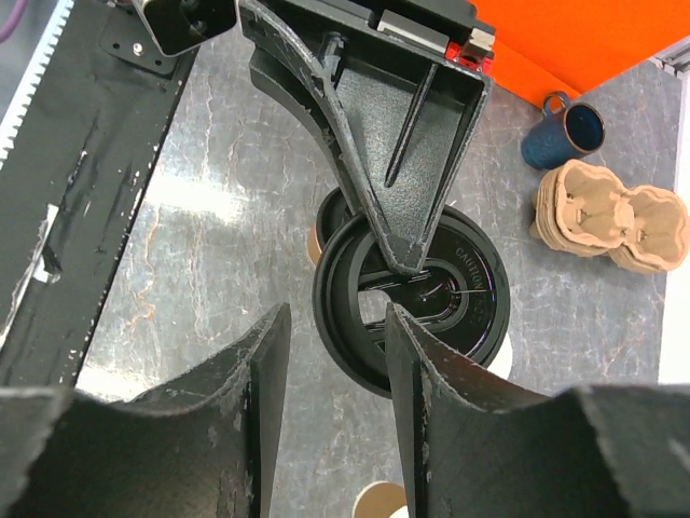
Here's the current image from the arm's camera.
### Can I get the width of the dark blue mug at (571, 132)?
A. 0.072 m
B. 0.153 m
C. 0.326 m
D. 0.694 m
A

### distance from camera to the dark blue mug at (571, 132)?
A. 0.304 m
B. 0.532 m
B

